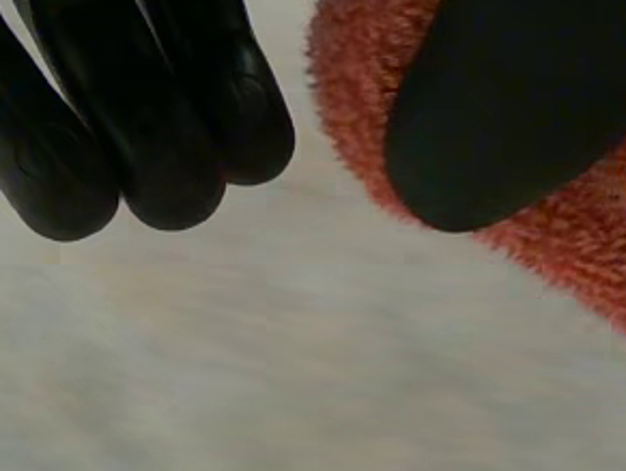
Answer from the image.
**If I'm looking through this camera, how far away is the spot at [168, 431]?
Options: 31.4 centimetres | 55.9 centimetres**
55.9 centimetres

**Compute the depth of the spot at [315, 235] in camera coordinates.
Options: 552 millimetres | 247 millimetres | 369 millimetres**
552 millimetres

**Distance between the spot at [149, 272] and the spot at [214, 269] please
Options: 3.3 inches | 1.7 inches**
1.7 inches

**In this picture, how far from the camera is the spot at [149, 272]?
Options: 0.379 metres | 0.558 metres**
0.558 metres

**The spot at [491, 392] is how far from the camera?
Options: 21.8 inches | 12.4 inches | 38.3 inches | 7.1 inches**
21.8 inches

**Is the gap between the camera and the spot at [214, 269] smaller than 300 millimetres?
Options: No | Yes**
No

